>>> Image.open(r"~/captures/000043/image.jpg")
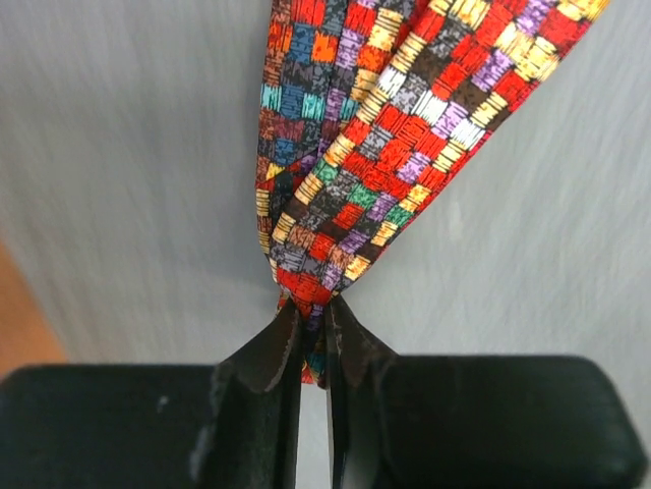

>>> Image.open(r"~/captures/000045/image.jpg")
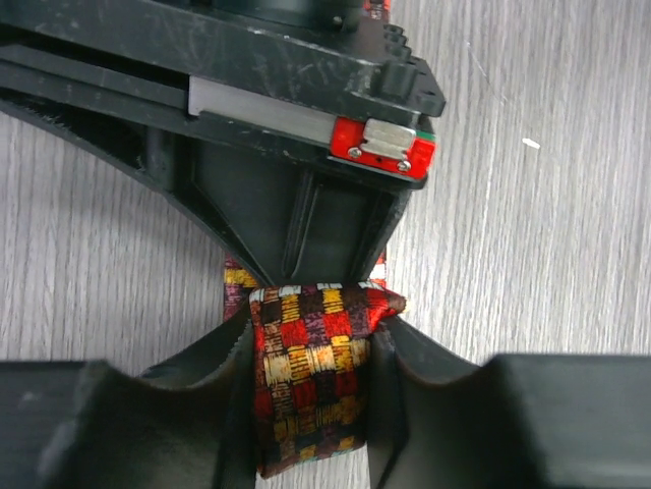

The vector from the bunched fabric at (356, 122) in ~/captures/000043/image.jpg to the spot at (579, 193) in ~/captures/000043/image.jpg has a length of 7.4 centimetres.
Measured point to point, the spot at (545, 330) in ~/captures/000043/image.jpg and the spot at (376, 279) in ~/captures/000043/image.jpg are 7.1 centimetres apart.
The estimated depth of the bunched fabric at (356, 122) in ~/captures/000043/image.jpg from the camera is 10.0 centimetres.
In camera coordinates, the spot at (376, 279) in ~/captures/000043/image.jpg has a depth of 14.6 centimetres.
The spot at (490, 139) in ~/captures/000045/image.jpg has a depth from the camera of 17.3 centimetres.
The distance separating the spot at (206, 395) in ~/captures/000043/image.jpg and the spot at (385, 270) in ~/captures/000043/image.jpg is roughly 11.5 centimetres.
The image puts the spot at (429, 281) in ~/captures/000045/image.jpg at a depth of 16.9 centimetres.
